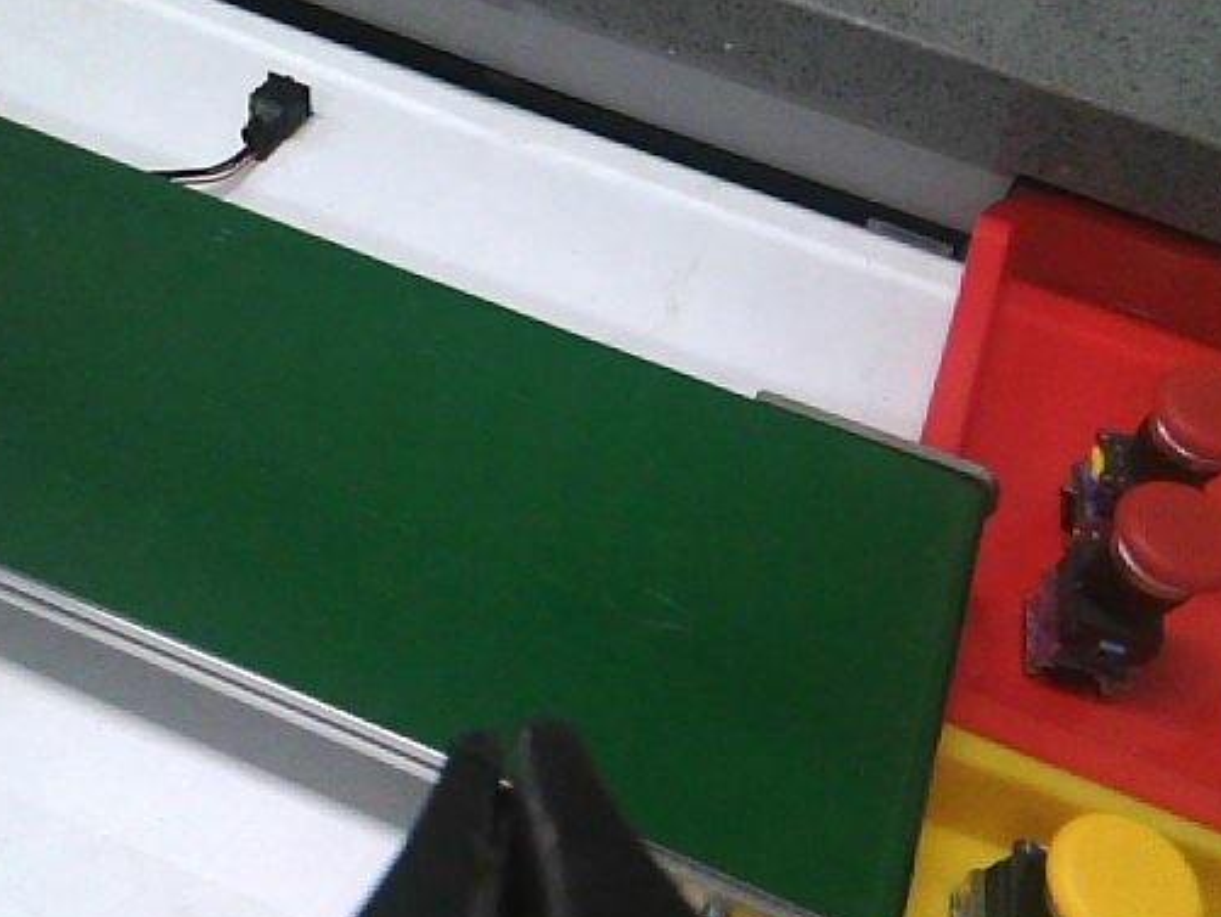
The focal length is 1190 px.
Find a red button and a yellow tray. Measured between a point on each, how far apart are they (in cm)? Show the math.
Red button: at (1180, 546), depth ~ 35.3 cm
Yellow tray: at (996, 796), depth ~ 36.6 cm
Gap in the image plane ~ 9.1 cm
Depth gap = 36.6 - 35.3 = 1.3 cm
Total distance = sqrt(gap in the image plane**2 + depth gap**2) = sqrt(9.1**2 + 1.3**2) = 9.2 cm
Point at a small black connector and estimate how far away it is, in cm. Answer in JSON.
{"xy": [283, 103], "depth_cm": 51.5}
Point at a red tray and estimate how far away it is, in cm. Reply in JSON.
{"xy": [1083, 302], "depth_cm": 50.6}
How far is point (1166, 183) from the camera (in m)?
0.45
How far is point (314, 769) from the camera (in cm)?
37.4
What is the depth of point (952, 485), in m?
0.37
